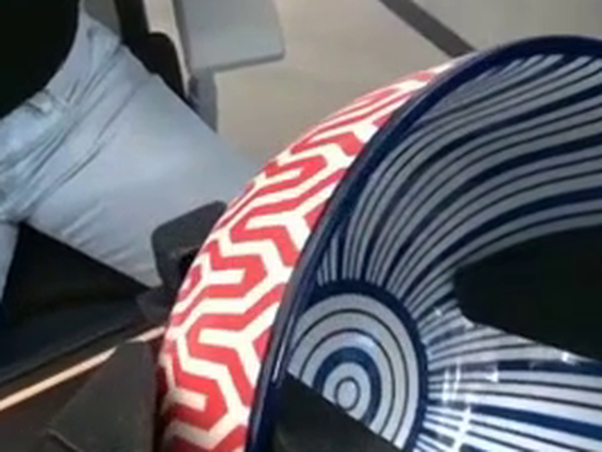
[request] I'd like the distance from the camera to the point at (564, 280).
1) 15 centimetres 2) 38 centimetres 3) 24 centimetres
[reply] 1
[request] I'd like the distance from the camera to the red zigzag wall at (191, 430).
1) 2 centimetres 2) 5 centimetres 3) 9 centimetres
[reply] 3
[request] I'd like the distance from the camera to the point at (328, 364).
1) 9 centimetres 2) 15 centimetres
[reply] 2
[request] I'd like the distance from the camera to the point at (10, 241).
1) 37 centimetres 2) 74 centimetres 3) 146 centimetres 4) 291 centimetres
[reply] 2
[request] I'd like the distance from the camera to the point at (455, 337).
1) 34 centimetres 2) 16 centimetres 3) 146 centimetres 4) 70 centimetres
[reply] 2
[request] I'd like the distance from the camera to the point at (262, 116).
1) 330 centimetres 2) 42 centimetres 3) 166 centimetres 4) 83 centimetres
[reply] 3
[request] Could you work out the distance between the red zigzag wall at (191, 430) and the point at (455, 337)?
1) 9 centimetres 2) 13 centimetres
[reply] 1
